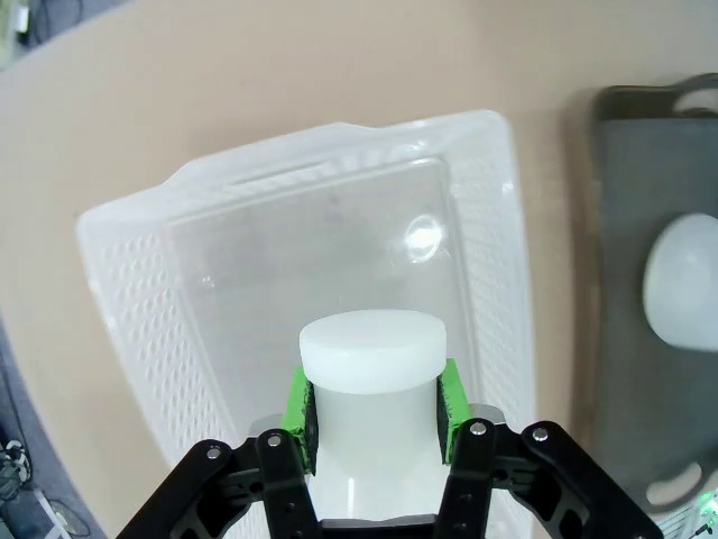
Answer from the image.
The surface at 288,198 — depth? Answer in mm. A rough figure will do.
238 mm.
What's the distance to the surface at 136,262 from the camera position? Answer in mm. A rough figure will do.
211 mm.
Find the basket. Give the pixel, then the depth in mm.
279,225, 242 mm
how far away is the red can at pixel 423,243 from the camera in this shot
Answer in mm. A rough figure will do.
I can't tell, because I don't see any red can.
